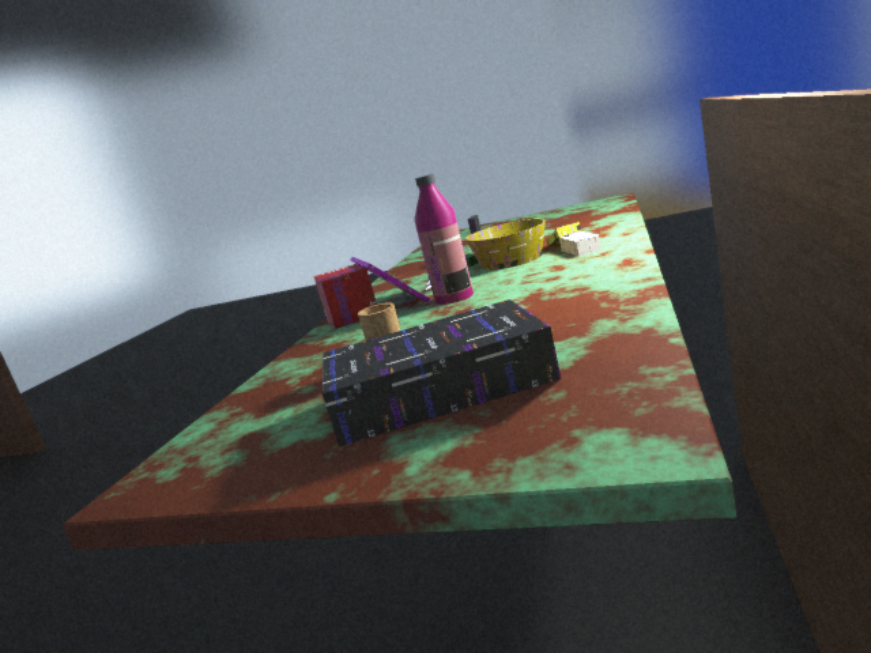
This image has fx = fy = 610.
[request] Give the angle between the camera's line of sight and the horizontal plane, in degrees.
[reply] 16
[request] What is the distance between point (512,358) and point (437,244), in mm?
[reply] 408
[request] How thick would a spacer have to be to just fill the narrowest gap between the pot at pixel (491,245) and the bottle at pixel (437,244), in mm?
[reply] 109
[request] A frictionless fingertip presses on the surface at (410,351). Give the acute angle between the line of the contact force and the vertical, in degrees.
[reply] 0
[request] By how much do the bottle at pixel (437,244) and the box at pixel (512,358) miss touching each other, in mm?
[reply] 268
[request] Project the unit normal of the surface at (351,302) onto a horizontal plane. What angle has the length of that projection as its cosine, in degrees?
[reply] 0
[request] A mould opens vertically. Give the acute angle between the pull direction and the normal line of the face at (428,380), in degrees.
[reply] 90
